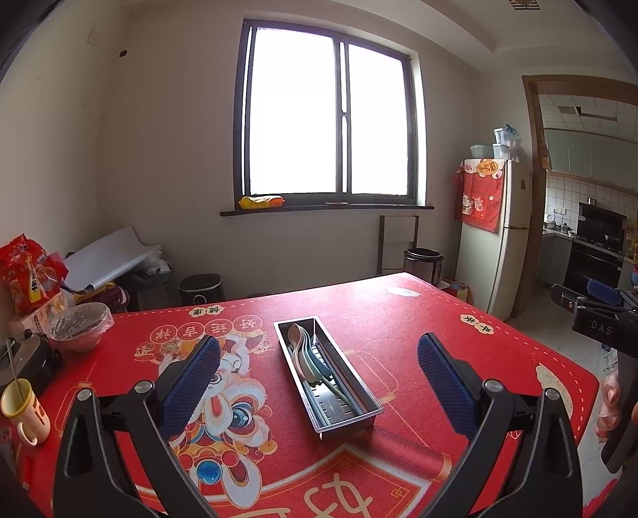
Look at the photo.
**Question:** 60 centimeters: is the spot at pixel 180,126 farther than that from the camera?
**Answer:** Yes.

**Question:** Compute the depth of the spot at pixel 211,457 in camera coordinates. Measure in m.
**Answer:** 0.23 meters.

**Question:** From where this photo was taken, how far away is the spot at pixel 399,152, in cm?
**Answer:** 174 centimeters.

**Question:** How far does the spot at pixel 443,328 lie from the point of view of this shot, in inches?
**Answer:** 21 inches.

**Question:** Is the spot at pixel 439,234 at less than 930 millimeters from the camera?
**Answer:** No.

